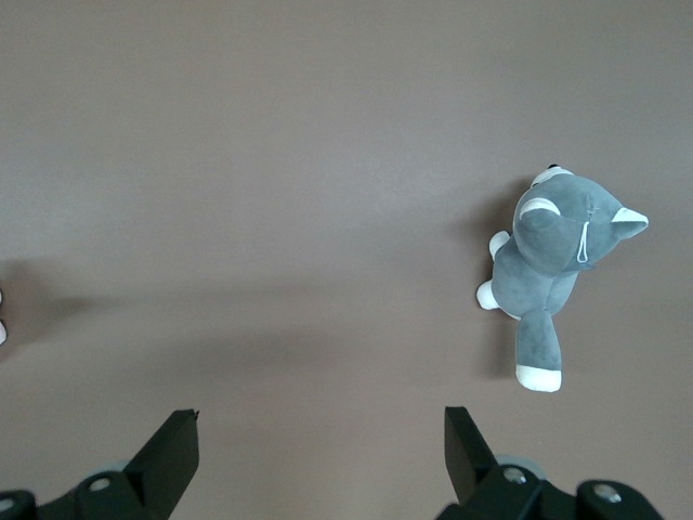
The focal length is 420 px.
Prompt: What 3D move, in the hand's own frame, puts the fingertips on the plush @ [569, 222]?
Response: right by 0.249 metres; up by 0.068 metres; forward by 0.291 metres

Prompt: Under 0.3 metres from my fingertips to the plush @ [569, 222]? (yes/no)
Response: no

